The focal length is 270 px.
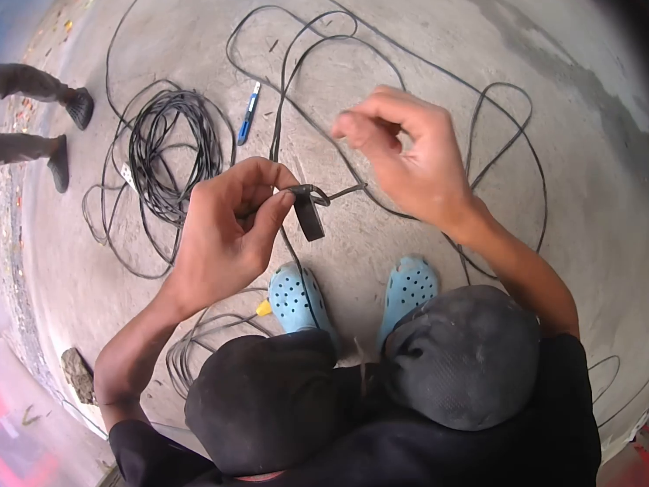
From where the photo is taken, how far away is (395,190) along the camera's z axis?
0.610 feet

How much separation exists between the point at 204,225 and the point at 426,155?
0.522 feet

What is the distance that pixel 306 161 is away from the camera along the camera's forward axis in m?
0.56

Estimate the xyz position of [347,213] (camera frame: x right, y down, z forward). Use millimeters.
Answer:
(48, -64, 569)

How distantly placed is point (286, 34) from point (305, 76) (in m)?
0.13

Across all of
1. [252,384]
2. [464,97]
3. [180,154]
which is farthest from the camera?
[180,154]

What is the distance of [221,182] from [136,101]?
28.00 inches

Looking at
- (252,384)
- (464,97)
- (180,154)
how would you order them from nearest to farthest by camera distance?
(252,384) → (464,97) → (180,154)

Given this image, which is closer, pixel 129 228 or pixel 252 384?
pixel 252 384

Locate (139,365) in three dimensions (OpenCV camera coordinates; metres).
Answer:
(-0.190, 0.125, 0.208)

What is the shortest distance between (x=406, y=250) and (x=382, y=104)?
439 mm

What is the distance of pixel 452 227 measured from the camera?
0.630ft

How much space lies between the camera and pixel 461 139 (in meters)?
0.51

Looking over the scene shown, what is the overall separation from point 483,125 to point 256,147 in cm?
52.1

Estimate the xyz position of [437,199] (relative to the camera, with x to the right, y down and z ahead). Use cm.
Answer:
(8.2, -3.2, 18.2)

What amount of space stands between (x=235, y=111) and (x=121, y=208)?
447 millimetres

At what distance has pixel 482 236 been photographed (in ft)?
0.64

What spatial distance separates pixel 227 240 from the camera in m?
0.18

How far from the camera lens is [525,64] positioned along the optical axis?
0.43 meters

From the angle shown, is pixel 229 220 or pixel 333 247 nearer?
pixel 229 220

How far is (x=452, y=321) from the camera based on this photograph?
16.8 cm

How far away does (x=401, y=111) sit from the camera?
165mm
